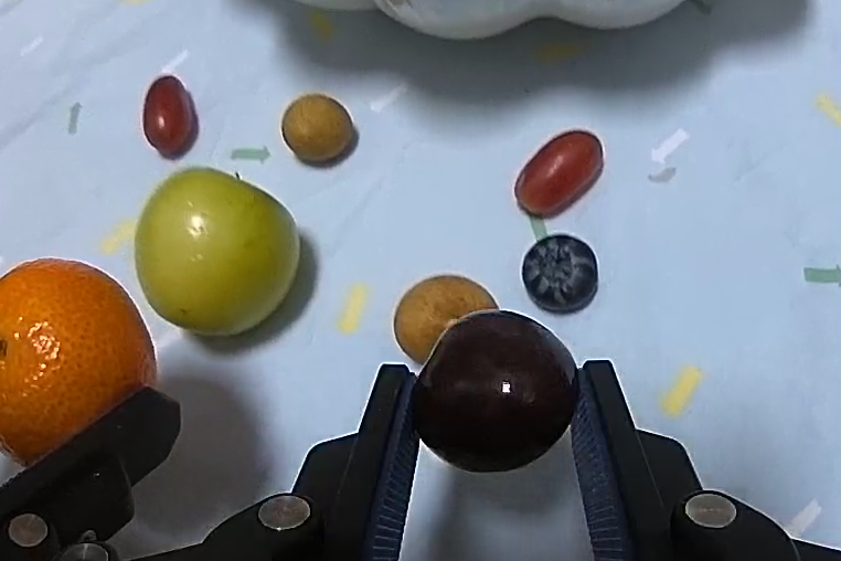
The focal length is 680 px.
Width-wise, the dark purple grape comes in at 0.027 m.
The z-distance from the camera to the dark purple grape is 0.107 m.
